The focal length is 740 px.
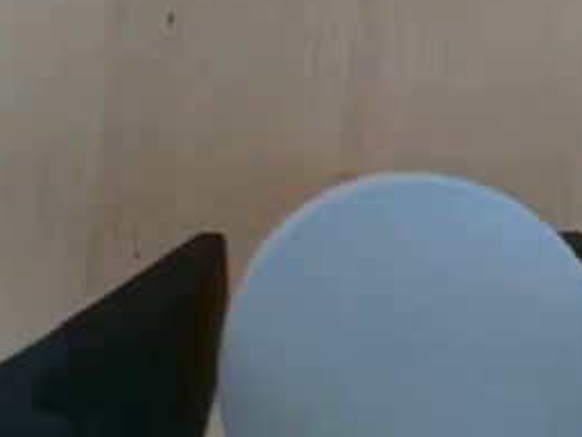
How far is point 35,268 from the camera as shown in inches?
5.73

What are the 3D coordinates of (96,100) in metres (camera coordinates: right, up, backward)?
(-0.038, 0.023, -0.142)

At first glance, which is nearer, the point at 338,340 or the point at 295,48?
the point at 338,340

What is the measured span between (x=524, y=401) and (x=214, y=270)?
0.04 metres

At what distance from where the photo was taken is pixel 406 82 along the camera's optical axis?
5.54 inches

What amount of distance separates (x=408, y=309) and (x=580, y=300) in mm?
18

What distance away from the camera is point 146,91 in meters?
0.14

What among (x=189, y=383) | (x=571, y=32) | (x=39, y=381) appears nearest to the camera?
(x=39, y=381)

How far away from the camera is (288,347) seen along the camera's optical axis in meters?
0.08

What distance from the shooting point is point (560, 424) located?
0.08 m

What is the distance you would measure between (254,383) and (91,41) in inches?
3.52

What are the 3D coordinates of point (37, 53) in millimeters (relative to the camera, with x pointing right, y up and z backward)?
(-49, 32, -142)

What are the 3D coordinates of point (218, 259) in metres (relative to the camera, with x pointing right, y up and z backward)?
(-0.010, -0.005, -0.103)

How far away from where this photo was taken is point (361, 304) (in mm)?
76

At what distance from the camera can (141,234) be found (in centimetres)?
14.4

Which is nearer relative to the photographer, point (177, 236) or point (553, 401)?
point (553, 401)

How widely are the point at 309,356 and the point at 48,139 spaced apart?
8.8 centimetres

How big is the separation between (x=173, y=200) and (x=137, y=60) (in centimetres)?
2.8

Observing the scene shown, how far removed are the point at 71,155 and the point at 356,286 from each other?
8.6cm

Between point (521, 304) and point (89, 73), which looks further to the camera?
point (89, 73)

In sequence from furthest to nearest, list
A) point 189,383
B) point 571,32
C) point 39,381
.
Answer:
point 571,32 > point 189,383 > point 39,381

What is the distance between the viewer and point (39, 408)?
0.06 meters

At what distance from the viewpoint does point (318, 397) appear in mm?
77
